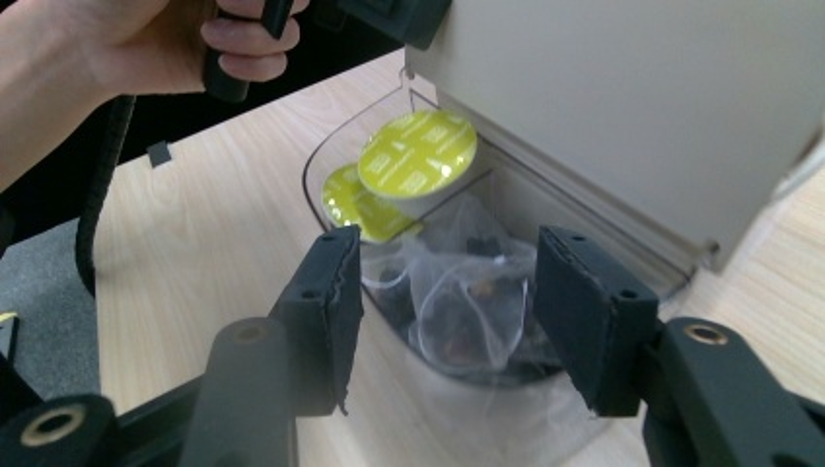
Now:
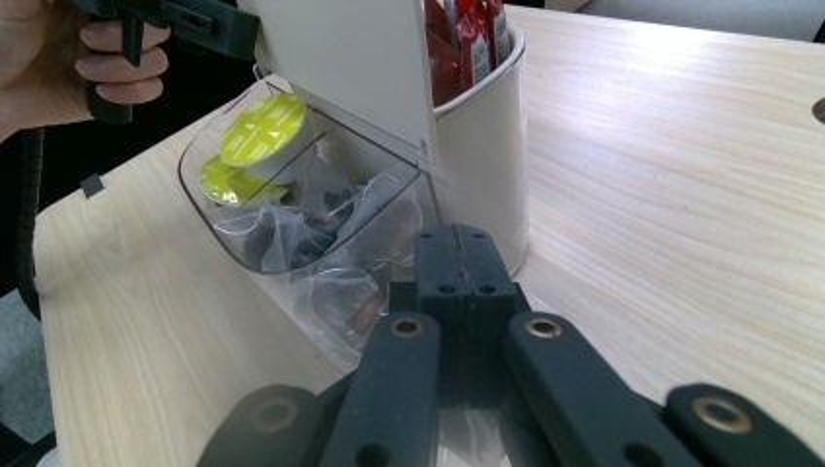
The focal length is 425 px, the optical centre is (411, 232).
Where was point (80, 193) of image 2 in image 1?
[146, 160]
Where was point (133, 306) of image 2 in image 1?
[198, 308]
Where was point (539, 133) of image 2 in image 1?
hidden
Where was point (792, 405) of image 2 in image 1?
out of view
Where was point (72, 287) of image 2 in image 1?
[131, 269]
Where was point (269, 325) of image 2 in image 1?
[358, 369]
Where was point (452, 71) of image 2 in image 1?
hidden
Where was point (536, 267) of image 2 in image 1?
hidden
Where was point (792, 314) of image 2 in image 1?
out of view
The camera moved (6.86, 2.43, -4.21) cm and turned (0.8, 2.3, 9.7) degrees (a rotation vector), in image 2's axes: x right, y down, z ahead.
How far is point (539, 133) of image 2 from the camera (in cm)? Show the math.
Match in image 1: hidden, so can't triangulate
Depth by eye ≈ 35.0 cm
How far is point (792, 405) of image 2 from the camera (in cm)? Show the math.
Match in image 1: out of view, so can't triangulate
Depth by eye ≈ 18.3 cm
